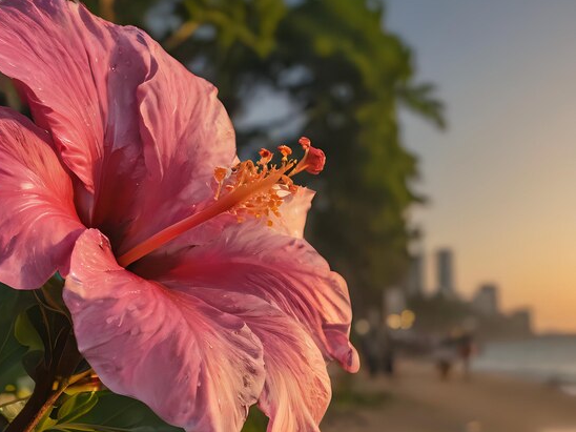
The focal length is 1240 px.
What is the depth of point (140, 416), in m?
0.336
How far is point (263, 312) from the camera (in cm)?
31.1
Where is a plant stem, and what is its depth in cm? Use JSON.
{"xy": [19, 427], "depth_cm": 30.8}
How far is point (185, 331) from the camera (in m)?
0.288
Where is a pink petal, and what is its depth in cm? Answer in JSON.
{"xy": [104, 108], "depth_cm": 32.7}
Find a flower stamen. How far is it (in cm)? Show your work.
Position in the image: (242, 194)
Endpoints: (118, 260), (322, 152)
Size in the image = sqrt((322 - 118)^2 + (260 - 152)^2) = 231 px
Physical size ≈ 6.4 cm
Distance from the camera = focal length * physical size / size in the image = 1240 * 6.4 / 231 = 34.4 cm
